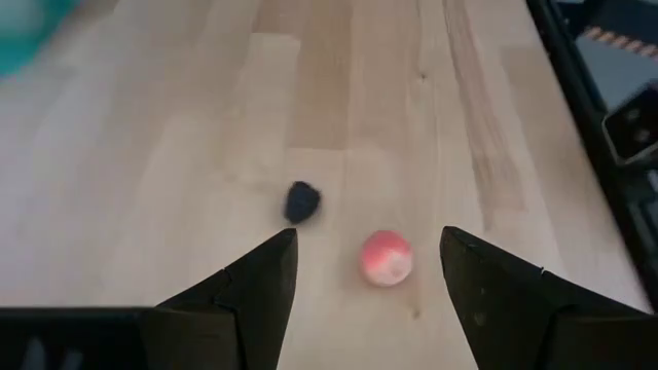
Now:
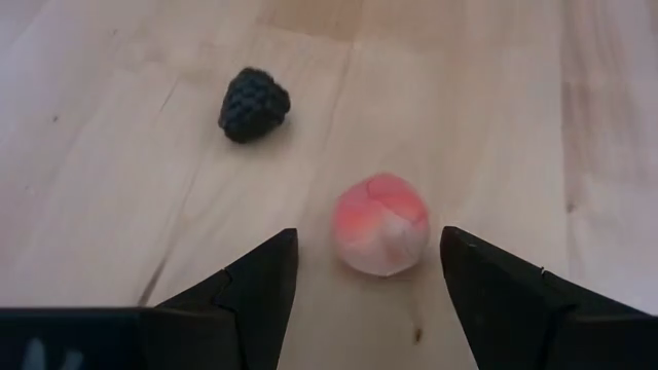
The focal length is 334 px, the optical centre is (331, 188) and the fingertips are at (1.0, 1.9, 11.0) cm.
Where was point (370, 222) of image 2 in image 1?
[380, 257]
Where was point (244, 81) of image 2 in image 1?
[296, 190]
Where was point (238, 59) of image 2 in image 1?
[279, 172]
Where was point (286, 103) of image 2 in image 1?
[318, 197]
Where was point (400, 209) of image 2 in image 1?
[395, 248]
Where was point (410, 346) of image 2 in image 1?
[410, 321]
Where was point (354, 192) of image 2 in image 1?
[368, 241]
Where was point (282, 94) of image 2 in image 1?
[315, 193]
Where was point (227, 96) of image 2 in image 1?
[288, 199]
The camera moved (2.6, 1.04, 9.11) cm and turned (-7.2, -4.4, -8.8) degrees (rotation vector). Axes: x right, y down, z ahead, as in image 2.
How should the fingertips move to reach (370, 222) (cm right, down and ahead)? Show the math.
Match in image 1: (380, 257)
Lens distortion: small
With the camera's turn undone = (380, 257) rotated by (7.2, 4.4, 8.8) degrees = (397, 223)
Parallax in x = 397 - 370 = 27 px
Pixels from centre = 397 - 331 = 66 px
Depth = (focal length * move right - pixels from centre * move ahead) / parallax = (334 * 2.6 - 66 * 9.11) / 27 = (868.4 - 601.26) / 27 = 267.14 / 27 = 9.9 cm
Right of the camera = (x - centre x) * depth / focal length = (370 - 331) * 9.9 / 334 = 1.2 cm
Down from the camera = (y - centre y) * depth / focal length = (222 - 188) * 9.9 / 334 = 1.0 cm
From the fingertips = (right, down, depth) - fingertips = (1.2, 1.0, 9.9) - (1.0, 1.9, 11.0) = (0.2, -0.9, -1.1) cm
If I closed now, would that point be between the fingertips? maybe
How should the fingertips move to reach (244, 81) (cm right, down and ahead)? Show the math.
Match in image 1: (296, 190)
Lens distortion: small
With the camera's turn undone = (296, 190) rotated by (7.2, 4.4, 8.8) degrees = (325, 145)
Parallax in x = 325 - 244 = 81 px
Pixels from centre = 325 - 331 = -6 px
Depth = (focal length * move right - pixels from centre * move ahead) / parallax = (334 * 2.6 - (-6) * 9.11) / 81 = (868.4 - (-54.66)) / 81 = 923.06 / 81 = 11.4 cm
Right of the camera = (x - centre x) * depth / focal length = (244 - 331) * 11.4 / 334 = -3.0 cm
Down from the camera = (y - centre y) * depth / focal length = (81 - 188) * 11.4 / 334 = -3.7 cm
From the fingertips = (right, down, depth) - fingertips = (-3.0, -3.7, 11.4) - (1.0, 1.9, 11.0) = (-4.0, -5.6, 0.4) cm
If I closed now, would that point be between the fingertips? no
